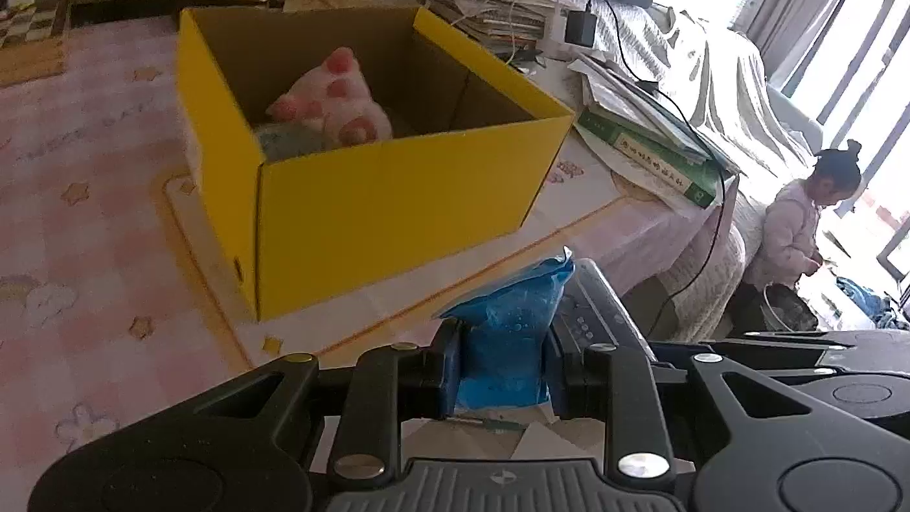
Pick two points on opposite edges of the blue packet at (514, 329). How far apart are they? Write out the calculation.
Actual span: about 3.7 cm
Edges: (504, 279), (530, 404)
Apparent span = sqrt((530 - 504)^2 + (404 - 279)^2) = 128 px
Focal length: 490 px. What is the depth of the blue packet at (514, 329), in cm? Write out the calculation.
Distance = focal length * actual span / apparent span = 490 * 3.7 / 128 = 14.2 cm
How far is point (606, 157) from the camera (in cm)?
59.0
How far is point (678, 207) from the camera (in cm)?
57.1
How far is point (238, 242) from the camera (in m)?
0.246
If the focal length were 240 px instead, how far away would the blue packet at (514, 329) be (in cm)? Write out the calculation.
Distance = focal length * actual span / apparent span = 240 * 3.7 / 128 = 6.9 cm
